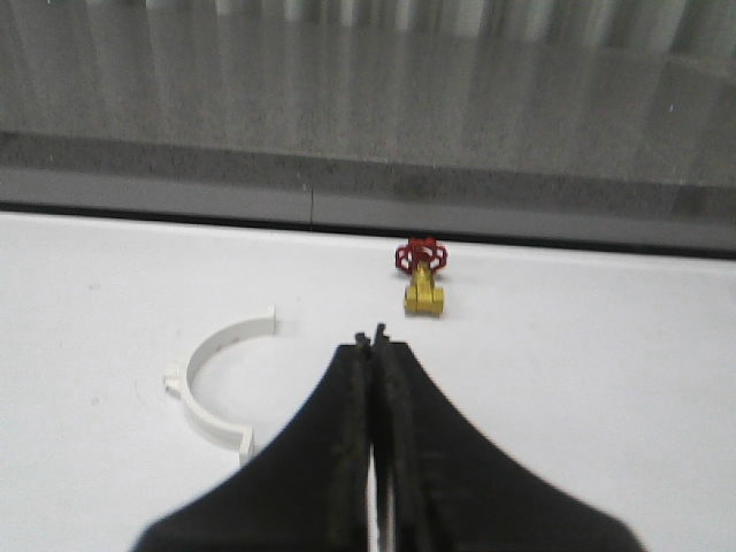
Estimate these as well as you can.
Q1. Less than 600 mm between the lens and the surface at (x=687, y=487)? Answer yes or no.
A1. yes

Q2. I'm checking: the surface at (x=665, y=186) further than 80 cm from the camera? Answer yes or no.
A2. no

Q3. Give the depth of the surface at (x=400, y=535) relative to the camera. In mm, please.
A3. approximately 68 mm

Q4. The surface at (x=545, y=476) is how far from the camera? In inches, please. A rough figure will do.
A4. approximately 15 in

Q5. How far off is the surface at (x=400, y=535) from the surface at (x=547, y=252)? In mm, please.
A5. approximately 592 mm

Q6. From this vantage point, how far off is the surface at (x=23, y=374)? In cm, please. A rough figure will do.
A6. approximately 43 cm

